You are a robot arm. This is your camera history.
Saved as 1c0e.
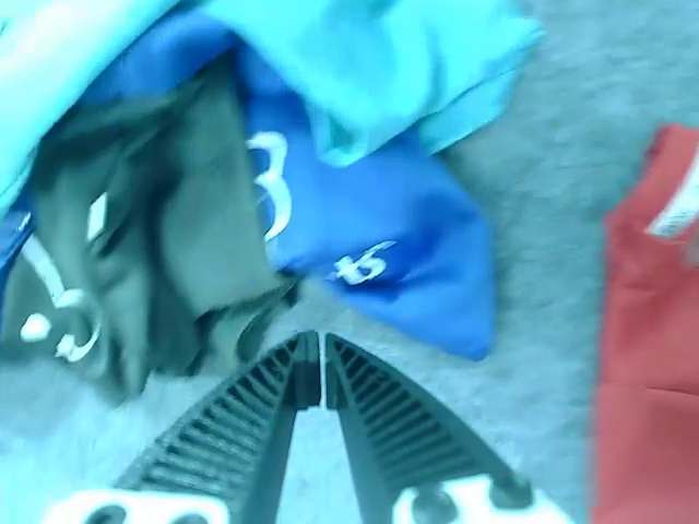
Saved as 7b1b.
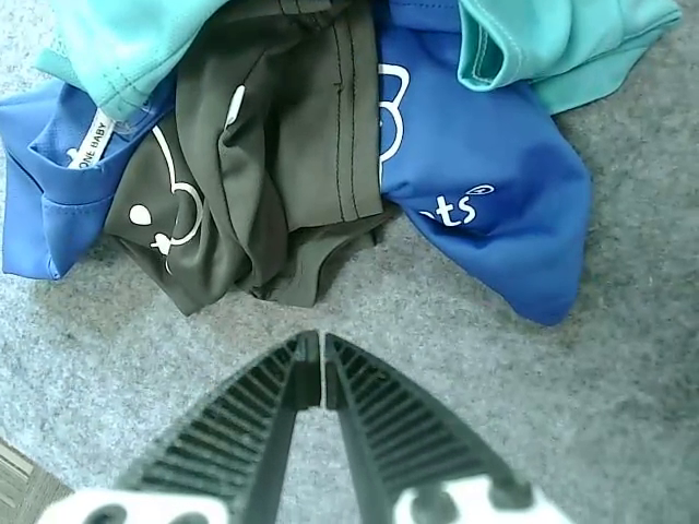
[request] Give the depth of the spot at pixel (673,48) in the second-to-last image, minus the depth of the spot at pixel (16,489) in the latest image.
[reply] -31.3 inches
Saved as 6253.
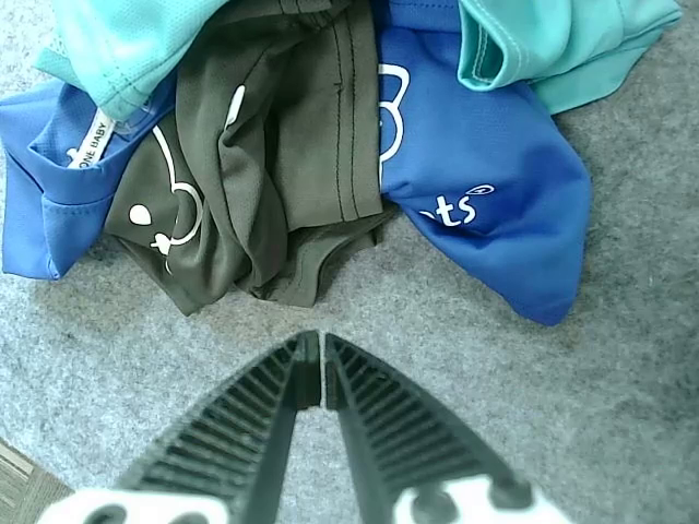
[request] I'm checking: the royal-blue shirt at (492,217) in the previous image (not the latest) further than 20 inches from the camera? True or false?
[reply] False
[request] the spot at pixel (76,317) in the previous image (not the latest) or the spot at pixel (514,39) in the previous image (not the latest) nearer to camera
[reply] The spot at pixel (514,39) in the previous image (not the latest)
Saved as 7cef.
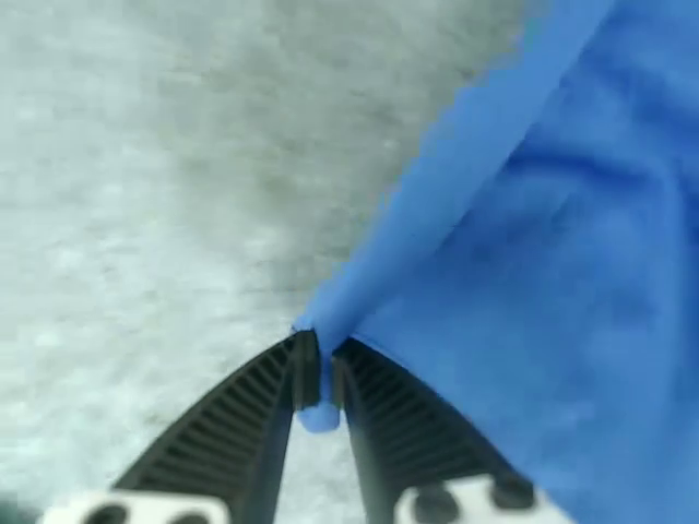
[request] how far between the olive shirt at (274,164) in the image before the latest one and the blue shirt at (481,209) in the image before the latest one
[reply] ~3.8 inches
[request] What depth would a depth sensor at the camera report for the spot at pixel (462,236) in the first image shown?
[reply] ~8.2 inches
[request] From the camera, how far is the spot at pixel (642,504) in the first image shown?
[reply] ~9.0 inches
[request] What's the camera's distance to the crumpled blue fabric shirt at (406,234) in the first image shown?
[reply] ~8.2 inches
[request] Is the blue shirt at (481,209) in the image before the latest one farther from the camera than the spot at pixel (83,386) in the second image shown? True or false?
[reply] False
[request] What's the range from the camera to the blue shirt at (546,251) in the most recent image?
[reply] ~5.7 inches
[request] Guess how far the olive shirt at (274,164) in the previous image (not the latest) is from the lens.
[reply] ~8.7 inches
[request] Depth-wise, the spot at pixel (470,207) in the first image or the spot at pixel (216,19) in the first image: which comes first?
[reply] The spot at pixel (216,19) in the first image
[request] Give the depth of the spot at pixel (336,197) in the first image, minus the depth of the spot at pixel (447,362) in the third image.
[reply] -1.9 inches
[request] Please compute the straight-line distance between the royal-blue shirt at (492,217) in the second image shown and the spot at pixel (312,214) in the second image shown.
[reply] ~3.3 inches
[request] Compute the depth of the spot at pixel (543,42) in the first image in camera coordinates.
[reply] ~9.2 inches
